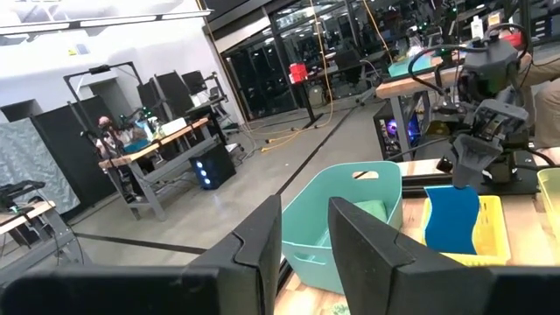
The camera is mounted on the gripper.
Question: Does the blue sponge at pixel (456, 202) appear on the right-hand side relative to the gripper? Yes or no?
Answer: Yes.

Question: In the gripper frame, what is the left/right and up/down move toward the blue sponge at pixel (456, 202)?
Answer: 9.7 in right, then 5.7 in down.

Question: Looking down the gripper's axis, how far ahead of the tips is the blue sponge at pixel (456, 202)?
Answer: 10.8 in.

